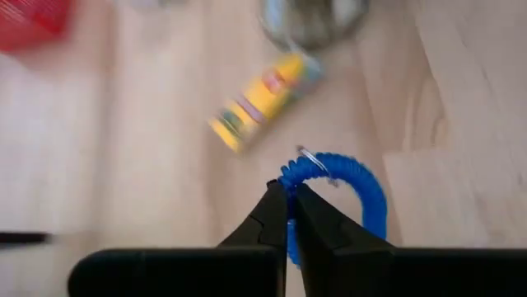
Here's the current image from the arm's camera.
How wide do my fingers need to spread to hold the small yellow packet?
3.2 cm

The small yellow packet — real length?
9.5 cm

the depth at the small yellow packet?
20.6 cm

